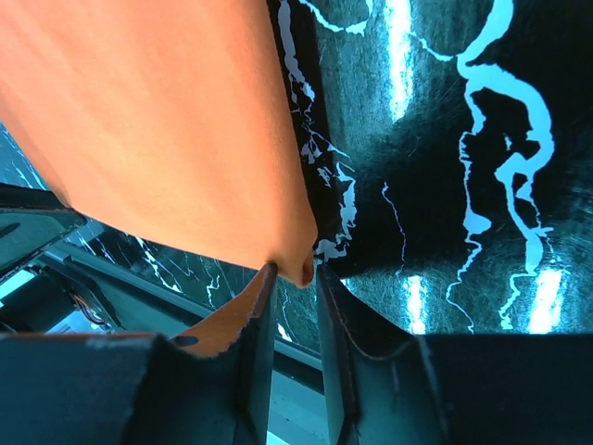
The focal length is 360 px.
Which is the far one, the surface at (366, 132) or the surface at (539, 39)? Format: JSON
=> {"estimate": "surface at (366, 132)"}
How far back from the lens is the surface at (215, 180)? I need it in metres. Format: JSON
=> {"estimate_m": 0.132}
The surface at (550, 346) is how far from the camera? I need it in metres. Format: JSON
=> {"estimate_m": 0.034}
I'm trying to tell which is farther from the camera, the surface at (41, 273) or the surface at (184, 327). Format: JSON
=> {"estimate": "surface at (41, 273)"}
